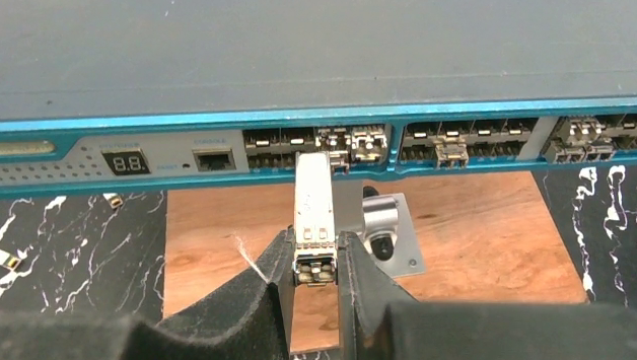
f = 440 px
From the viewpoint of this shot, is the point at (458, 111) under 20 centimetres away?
yes
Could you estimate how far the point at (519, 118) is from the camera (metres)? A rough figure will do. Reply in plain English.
From the viewpoint of this photo, the point at (519, 118) is 0.19 metres away.
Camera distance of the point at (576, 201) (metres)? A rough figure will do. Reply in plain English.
In camera coordinates, the point at (576, 201) has a depth of 0.53 metres.
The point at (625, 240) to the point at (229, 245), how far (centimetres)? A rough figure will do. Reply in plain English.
Between the point at (625, 240) and the point at (229, 245), the distance is 46 centimetres.
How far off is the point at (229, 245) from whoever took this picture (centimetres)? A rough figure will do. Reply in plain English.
The distance between the lens and the point at (229, 245) is 47 centimetres.
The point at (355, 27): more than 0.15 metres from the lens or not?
yes
